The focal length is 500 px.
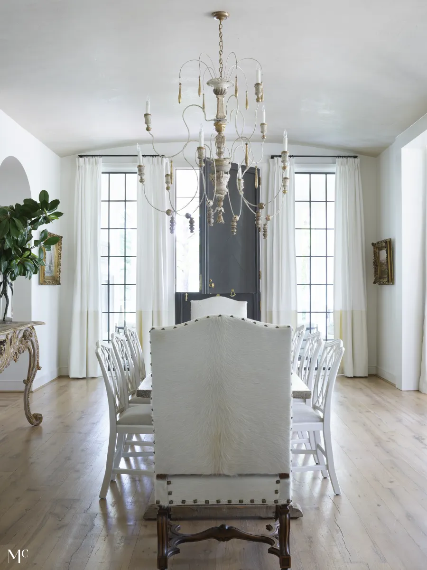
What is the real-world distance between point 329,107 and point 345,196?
6.09 ft

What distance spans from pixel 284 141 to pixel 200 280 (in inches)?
137

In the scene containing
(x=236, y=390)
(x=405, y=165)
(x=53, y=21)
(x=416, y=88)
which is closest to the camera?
(x=236, y=390)

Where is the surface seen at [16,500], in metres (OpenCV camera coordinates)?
(-1.16, 1.27, 2.95)

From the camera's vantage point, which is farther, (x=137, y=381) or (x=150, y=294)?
(x=150, y=294)

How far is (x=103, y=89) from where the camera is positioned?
4.82 m

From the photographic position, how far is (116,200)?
725 centimetres

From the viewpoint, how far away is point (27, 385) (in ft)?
14.8

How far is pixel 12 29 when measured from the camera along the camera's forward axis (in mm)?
3582

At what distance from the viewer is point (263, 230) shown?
373 centimetres

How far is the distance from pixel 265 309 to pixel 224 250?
1.05 m

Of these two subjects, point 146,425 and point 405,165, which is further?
point 405,165

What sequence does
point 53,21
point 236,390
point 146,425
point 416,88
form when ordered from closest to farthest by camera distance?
point 236,390, point 146,425, point 53,21, point 416,88

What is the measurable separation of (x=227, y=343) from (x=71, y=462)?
7.18ft

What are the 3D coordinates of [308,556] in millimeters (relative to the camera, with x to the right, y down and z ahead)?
(441, 1258, 2316)

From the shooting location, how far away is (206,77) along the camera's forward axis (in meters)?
4.71

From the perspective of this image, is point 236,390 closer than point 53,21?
Yes

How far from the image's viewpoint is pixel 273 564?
2285 mm

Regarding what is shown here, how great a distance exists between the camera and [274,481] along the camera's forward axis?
2.13 metres

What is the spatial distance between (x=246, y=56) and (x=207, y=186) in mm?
2361

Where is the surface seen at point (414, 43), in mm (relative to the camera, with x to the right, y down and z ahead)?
(1524, -1824, 3781)

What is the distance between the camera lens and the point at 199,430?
2.11 metres

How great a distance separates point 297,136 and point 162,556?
556 centimetres
